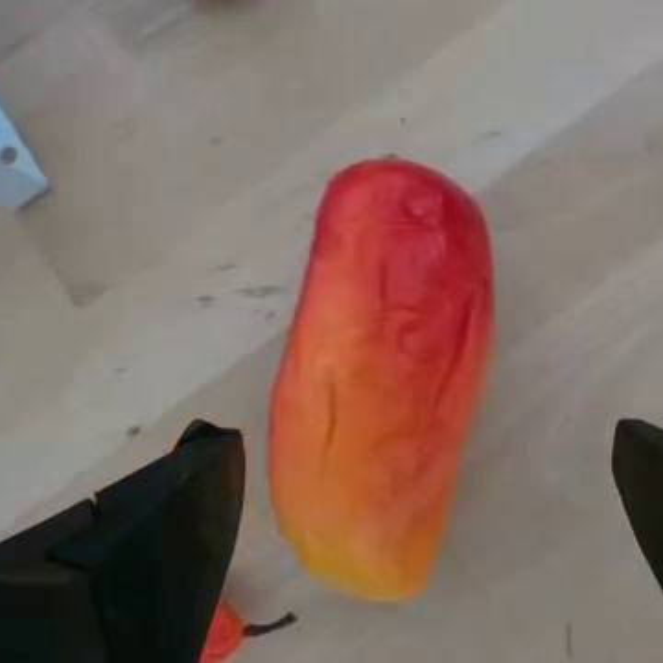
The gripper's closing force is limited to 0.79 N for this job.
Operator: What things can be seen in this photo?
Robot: Long fruit-like object, small stemmed object, pale grey-blue piece, gripper fingers, wooden surface
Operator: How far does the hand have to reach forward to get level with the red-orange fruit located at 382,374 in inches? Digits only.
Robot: 1.4
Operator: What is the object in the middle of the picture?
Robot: It is a long, rounded, fruit-like object that fades from red to orange to yellow.
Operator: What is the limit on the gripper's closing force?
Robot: The closing force is limited to 0.79 N.
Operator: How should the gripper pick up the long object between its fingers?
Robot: Close the fingers gently across its narrower sides near the middle, so it is not squashed and does not slip.
